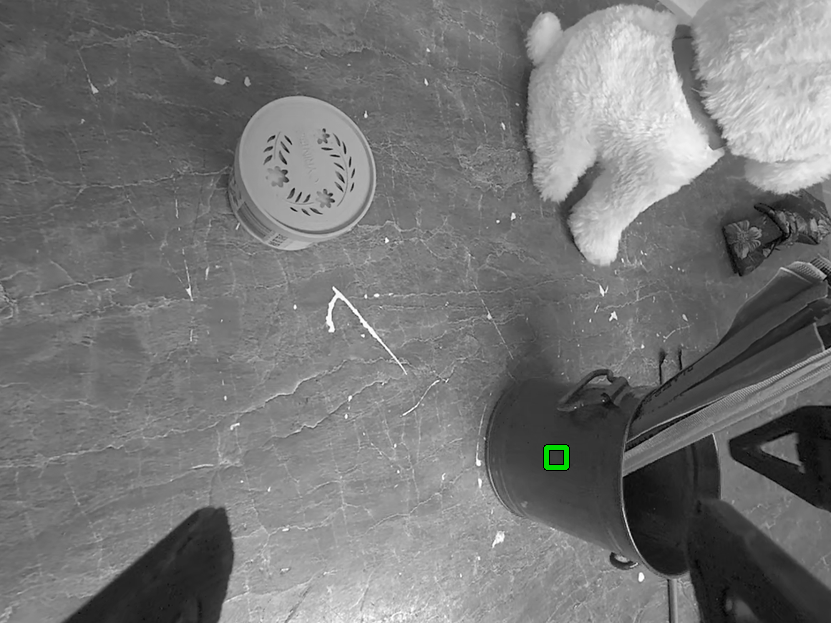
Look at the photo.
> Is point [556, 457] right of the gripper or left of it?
To bring the tool in line with point [556, 457], nudge it right.
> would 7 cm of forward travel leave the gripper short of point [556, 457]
Yes
